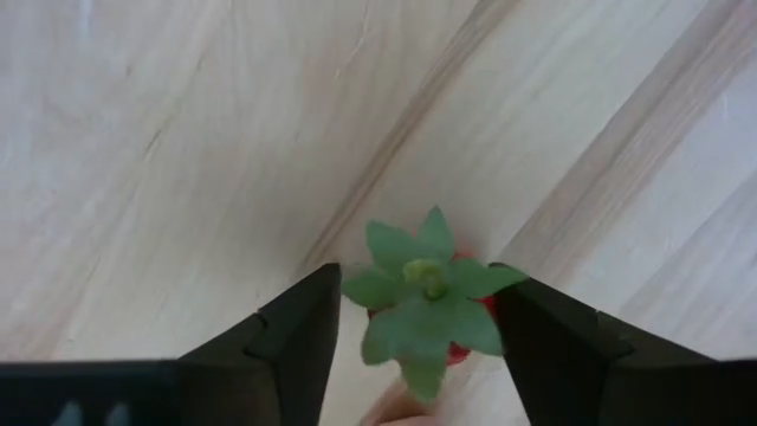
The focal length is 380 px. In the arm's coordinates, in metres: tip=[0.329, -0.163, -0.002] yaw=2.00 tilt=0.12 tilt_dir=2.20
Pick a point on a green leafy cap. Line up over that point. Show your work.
Green leafy cap: at (425, 301)
Where the gripper would land: (417, 283)
Error right in the picture ≈ -0.002 m
Error up in the picture ≈ 0.005 m (measured in the arm's xy plane; from this camera angle, the point appears below the landing spot)
Picture right, in the arm's axes = (cos(yaw), sin(yaw)) = (cos(2.00), sin(2.00)) = (-0.416, 0.909)
Picture up, in the arm's axes = (-sin(yaw), cos(yaw)) = (-0.909, -0.416)
Move = error right * picture right + error up * picture up = -0.002 * (-0.416, 0.909) + 0.005 * (-0.909, -0.416) = (-0.004, -0.004) m
Target = tip + move = (0.329, -0.163) + (-0.004, -0.004) = (0.325, -0.167) m
Length of the move = sqrt((-0.004)^2 + (-0.004)^2) = 0.006 m
Lined up before the move (within 0.02 m)? 0.006 < 0.02, so yes
